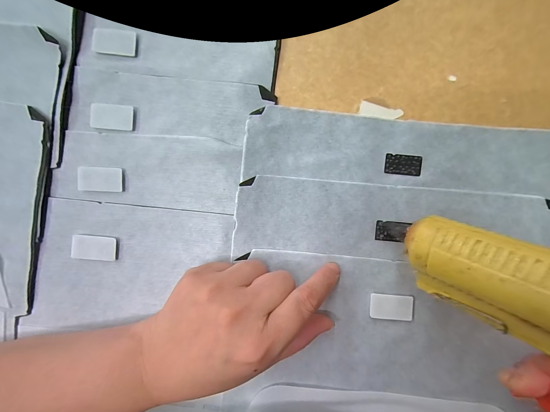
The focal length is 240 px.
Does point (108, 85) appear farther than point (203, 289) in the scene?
Yes

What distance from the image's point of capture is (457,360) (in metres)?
0.191

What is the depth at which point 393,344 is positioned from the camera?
19.2 centimetres

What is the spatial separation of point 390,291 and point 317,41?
0.687 ft

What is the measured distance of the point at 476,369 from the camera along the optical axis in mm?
190

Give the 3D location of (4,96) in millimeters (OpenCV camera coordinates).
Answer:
(-208, -84, 186)

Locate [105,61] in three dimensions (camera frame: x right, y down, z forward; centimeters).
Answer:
(-13.4, -11.5, 19.2)

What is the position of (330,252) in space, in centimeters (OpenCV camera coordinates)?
(4.5, 3.7, 19.6)

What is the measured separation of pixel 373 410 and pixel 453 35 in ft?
1.008

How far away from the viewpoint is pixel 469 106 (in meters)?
0.196

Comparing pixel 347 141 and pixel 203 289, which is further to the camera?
pixel 347 141

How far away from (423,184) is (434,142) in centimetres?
3.5

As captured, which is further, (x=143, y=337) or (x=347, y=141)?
(x=347, y=141)

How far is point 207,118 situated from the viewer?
7.61 inches

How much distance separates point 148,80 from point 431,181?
0.239 meters

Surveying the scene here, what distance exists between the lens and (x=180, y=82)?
0.632 ft

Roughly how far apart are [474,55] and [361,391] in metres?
0.285

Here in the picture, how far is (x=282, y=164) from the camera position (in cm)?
19.6

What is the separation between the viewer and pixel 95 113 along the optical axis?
0.191 m

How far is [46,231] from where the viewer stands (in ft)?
0.625

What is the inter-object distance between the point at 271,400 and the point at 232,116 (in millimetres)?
226
